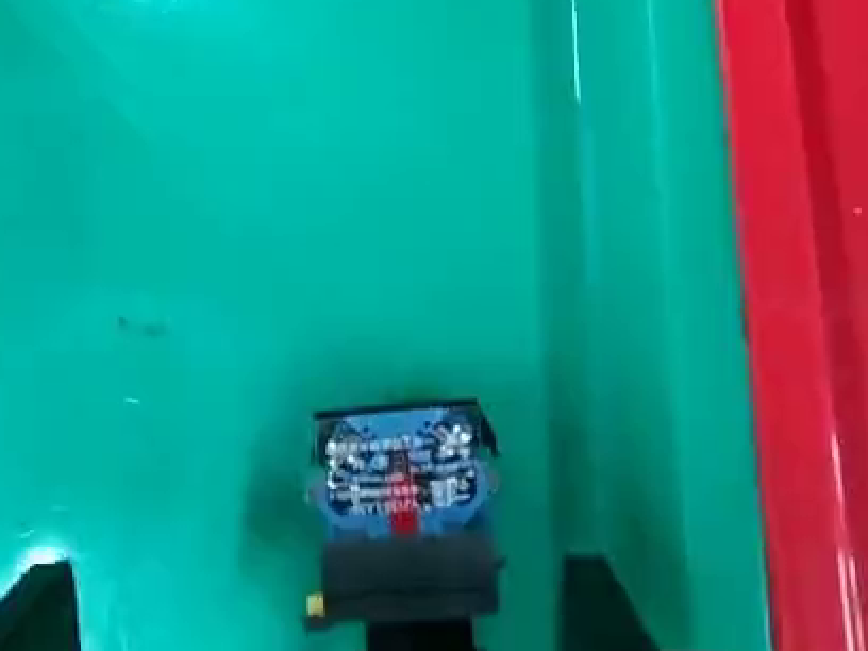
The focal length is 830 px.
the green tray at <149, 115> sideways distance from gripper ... Left: 5.0 centimeters.
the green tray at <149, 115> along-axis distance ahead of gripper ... 7.0 centimeters.
